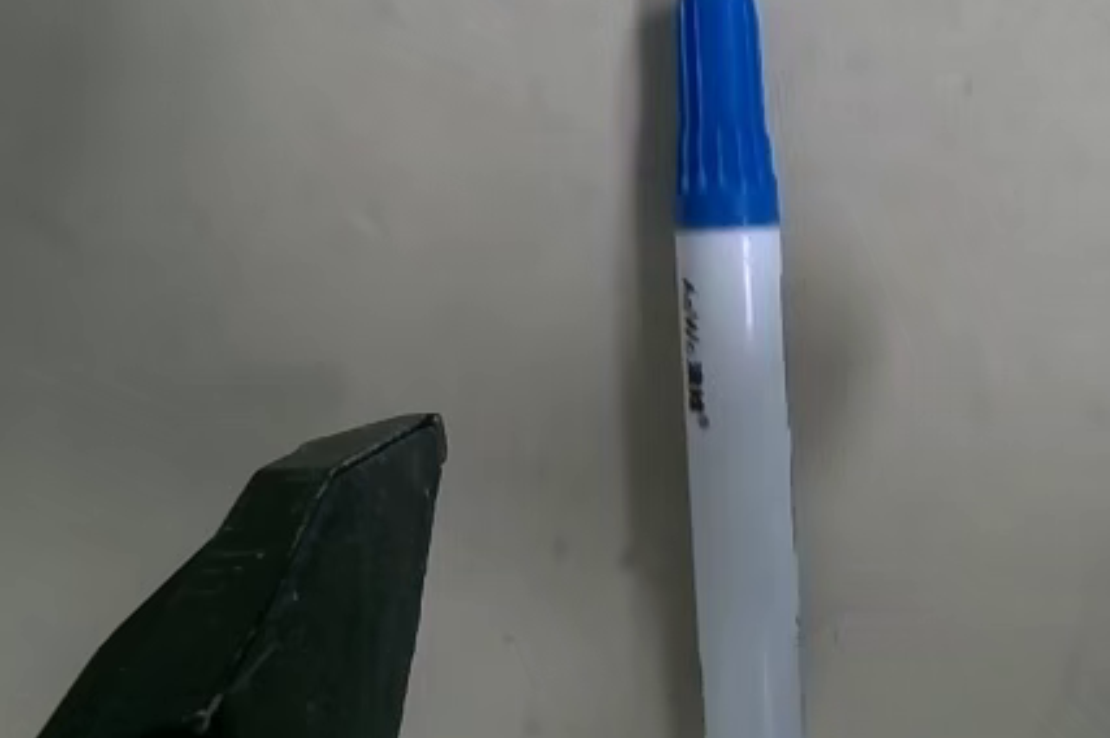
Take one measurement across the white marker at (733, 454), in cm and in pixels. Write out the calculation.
Actual size ≈ 1.3 cm
Endpoints: (690, 457), (788, 452)
Apparent size = sqrt((788 - 690)^2 + (457 - 452)^2) = 98 px
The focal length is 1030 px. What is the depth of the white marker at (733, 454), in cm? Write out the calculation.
Depth = focal length * actual size / apparent size = 1030 * 1.3 / 98 = 13.7 cm
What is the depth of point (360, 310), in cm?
14.0
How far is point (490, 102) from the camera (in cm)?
13.7
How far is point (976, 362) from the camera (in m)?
0.15
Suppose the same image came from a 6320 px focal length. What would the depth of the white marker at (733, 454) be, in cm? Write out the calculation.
Depth = focal length * actual size / apparent size = 6320 * 1.3 / 98 = 83.8 cm
